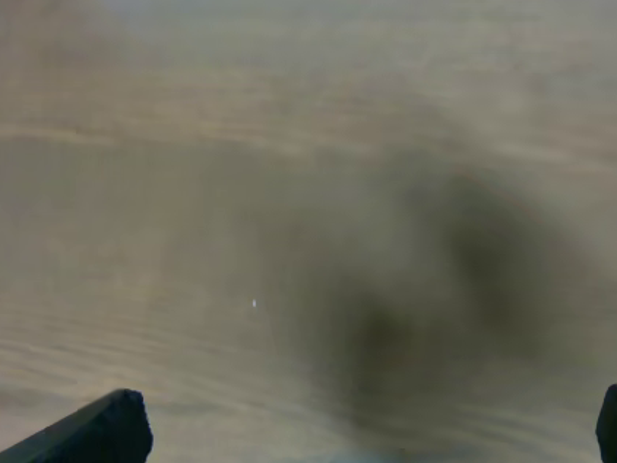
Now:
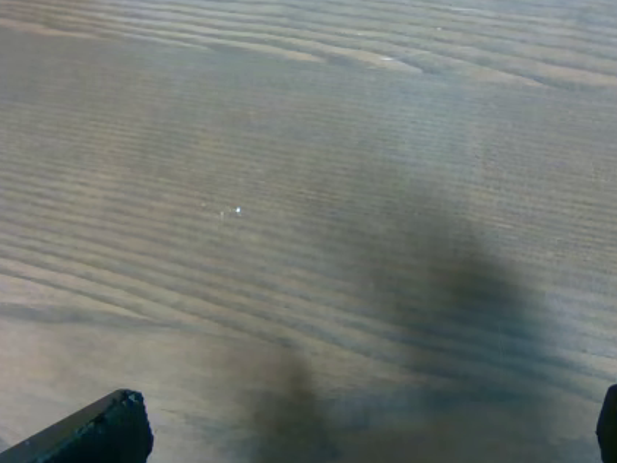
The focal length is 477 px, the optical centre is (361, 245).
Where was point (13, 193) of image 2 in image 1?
[74, 297]
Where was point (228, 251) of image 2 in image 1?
[252, 340]
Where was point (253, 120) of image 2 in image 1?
[260, 215]
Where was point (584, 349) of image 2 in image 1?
[533, 407]
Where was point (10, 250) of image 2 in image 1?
[81, 349]
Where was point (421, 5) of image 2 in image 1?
[397, 84]
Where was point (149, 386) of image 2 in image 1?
[205, 457]
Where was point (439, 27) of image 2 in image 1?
[413, 107]
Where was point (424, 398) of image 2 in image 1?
[412, 454]
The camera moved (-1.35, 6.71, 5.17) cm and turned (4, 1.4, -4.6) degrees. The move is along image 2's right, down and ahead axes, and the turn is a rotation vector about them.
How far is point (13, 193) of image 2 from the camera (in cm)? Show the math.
Same point in image 1: (74, 297)
Lens distortion: small
Corrected for the turn = (74, 297) rotated by (-4, -1.4, 4.6) degrees = (51, 308)
Shift in y = 308 − 193 = 115 px
Pixels from centre = 308 − 245 = 63 px
Depth = (focal length × move down − pixels from centre × move ahead) / shift = (477 × 6.71 − 63 × 5.17) / 115 = (3200.67 − 325.71) / 115 = 2874.96 / 115 = 25.0 cm
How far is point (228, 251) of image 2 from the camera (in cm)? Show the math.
Same point in image 1: (252, 340)
Lens distortion: small
Corrected for the turn = (252, 340) rotated by (-4, -1.4, 4.6) degrees = (229, 366)
Shift in y = 366 − 251 = 115 px
Pixels from centre = 366 − 245 = 121 px
Depth = (focal length × move down − pixels from centre × move ahead) / shift = (477 × 6.71 − 121 × 5.17) / 115 = (3200.67 − 625.57) / 115 = 2575.1 / 115 = 22.4 cm
